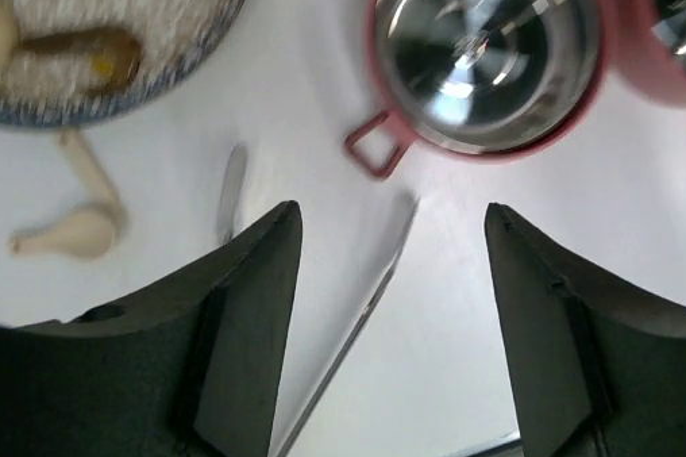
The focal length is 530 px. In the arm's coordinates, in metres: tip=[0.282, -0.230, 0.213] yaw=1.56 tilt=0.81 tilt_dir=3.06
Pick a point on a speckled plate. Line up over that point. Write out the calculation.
Speckled plate: at (41, 115)
Where the gripper would land: (376, 162)
Offset right in the picture ≈ -0.208 m
Offset up in the picture ≈ 0.030 m
Picture right, in the arm's axes = (cos(yaw), sin(yaw)) = (cos(1.56), sin(1.56)) = (0.011, 1.000)
Picture up, in the arm's axes = (-sin(yaw), cos(yaw)) = (-1.000, 0.011)
Move = offset right × picture right + offset up × picture up = -0.208 × (0.011, 1.000) + 0.030 × (-1.000, 0.011) = (-0.032, -0.208) m
Goal = tip + move = (0.282, -0.230) + (-0.032, -0.208) = (0.250, -0.438) m
Distance to move = √((-0.032)² + (-0.208)²) = 0.210 m
Lined up to begin with (within 0.02 m)? 0.210 ≥ 0.02, so no
